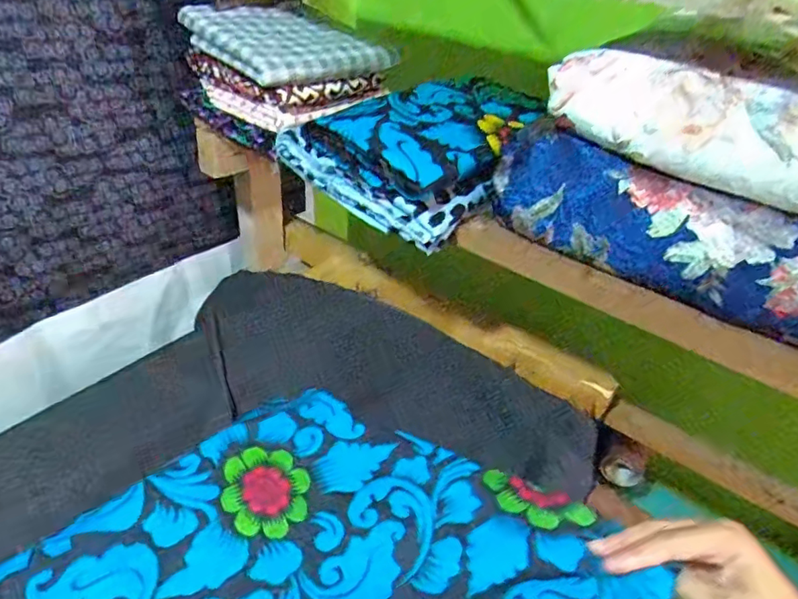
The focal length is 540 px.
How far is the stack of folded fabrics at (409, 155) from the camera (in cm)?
57.5
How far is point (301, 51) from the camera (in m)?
0.603
